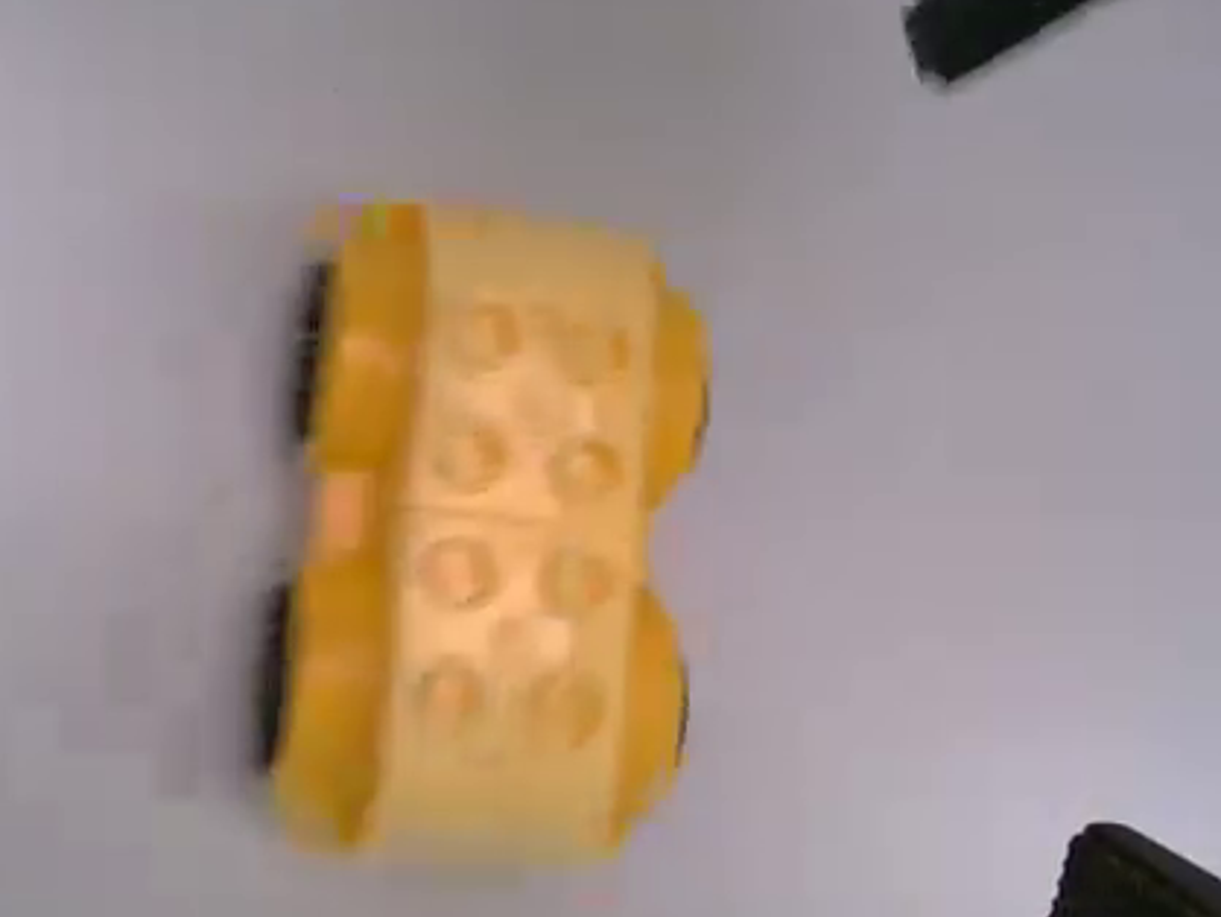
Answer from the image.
the studded car at 509,532 max extent:
8.7 centimetres
the studded car at 509,532 est. width:
4.9 centimetres
